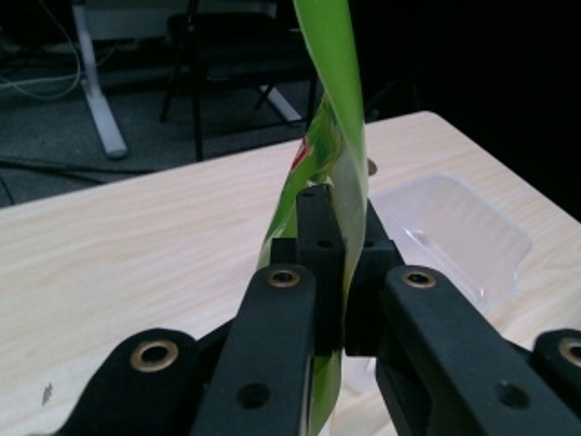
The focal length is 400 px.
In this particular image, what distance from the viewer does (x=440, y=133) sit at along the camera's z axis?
2.290ft

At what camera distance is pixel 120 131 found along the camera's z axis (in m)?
1.609

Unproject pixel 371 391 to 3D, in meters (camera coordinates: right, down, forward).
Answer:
(0.074, 0.159, 0.357)

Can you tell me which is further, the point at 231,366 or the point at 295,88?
the point at 295,88

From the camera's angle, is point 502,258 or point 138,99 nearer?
point 502,258

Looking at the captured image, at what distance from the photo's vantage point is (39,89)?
1.719 m

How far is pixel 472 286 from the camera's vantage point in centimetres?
45.5

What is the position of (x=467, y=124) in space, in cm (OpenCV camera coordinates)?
(61.6, -32.5, 134.9)

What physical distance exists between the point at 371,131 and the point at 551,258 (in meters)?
0.328

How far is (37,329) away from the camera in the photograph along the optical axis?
0.349 m

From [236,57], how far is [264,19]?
0.349m

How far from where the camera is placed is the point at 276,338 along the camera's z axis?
6.0 centimetres

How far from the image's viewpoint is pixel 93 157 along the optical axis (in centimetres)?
148.4

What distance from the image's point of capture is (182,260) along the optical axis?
16.69 inches

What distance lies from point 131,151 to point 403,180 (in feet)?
4.104

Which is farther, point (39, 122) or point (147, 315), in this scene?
point (39, 122)

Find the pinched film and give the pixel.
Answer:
[336, 137]

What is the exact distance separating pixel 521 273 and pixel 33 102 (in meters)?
1.873
